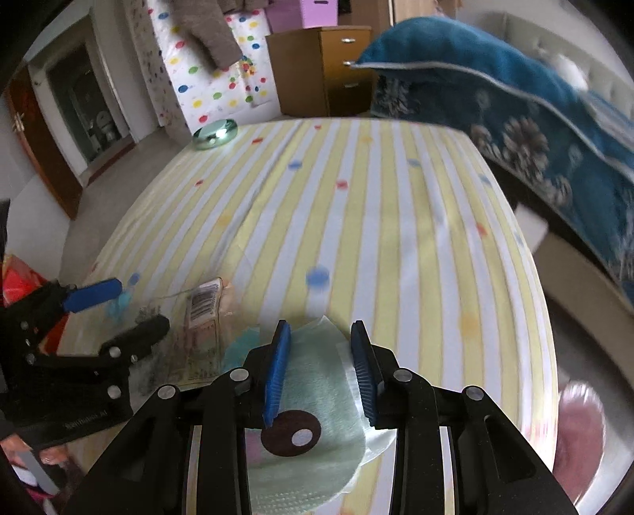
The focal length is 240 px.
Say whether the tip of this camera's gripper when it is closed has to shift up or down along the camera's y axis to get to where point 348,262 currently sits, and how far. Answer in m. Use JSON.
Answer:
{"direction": "up", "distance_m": 0.041}

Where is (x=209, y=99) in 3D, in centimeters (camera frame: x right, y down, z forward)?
(-60.2, -92.0, 98.8)

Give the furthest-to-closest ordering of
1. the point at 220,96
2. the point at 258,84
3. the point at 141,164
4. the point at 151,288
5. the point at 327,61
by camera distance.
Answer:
the point at 141,164 → the point at 258,84 → the point at 220,96 → the point at 327,61 → the point at 151,288

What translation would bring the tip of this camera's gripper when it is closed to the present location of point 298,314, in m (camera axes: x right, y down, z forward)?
(-0.013, -0.011, 0.010)

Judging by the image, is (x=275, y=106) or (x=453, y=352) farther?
(x=275, y=106)

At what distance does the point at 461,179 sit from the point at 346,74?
4.088ft

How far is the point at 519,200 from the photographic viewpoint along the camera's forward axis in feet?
1.117

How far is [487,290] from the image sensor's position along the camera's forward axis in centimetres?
13.2

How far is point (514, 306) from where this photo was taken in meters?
0.123

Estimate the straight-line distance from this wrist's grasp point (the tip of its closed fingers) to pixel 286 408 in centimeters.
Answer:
4.4

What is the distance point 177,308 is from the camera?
0.487 ft

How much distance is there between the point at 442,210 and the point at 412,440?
17.3 centimetres

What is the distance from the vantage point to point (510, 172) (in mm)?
321

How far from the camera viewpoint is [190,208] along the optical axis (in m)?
0.212

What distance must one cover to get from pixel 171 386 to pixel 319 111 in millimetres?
1419

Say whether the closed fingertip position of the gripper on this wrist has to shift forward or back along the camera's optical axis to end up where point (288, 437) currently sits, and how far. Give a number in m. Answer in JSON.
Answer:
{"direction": "back", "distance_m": 0.033}

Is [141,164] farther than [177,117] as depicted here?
Yes

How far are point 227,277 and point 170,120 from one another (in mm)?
1707

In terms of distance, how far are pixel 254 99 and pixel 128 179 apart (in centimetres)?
109.2

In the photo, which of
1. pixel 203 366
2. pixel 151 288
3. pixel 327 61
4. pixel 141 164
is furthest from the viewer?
pixel 141 164

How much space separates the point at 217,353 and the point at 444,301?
0.450 feet

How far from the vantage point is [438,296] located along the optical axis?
0.443 ft

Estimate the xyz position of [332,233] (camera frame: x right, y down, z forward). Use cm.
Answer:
(0.8, -2.5, 17.1)

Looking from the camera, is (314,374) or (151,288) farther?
(151,288)

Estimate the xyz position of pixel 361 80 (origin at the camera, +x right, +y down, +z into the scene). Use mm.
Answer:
(235, -1078, 1076)

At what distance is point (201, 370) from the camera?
12.1 cm

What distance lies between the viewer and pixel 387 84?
1.271 ft
